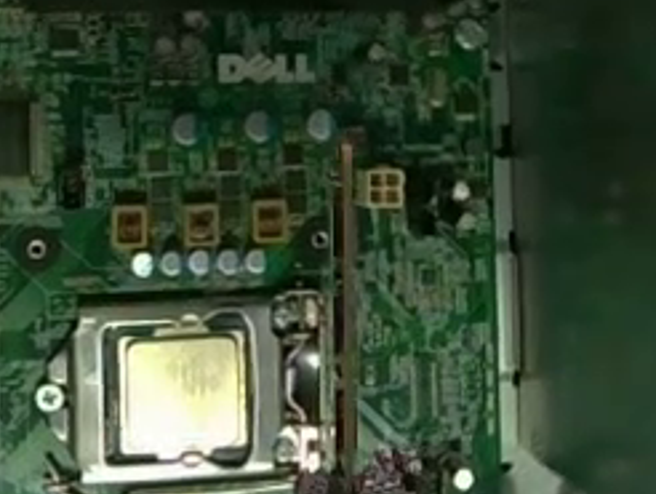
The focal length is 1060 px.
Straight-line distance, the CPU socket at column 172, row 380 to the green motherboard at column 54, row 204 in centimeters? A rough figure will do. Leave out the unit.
6
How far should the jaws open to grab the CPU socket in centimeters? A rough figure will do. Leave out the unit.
6
